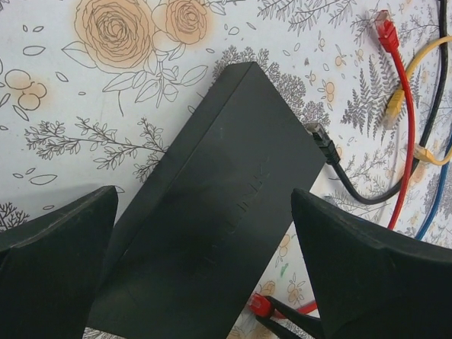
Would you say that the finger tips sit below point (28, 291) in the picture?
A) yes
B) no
B
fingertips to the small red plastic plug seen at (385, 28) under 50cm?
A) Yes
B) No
A
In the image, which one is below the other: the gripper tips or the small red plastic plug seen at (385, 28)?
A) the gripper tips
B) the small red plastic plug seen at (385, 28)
A
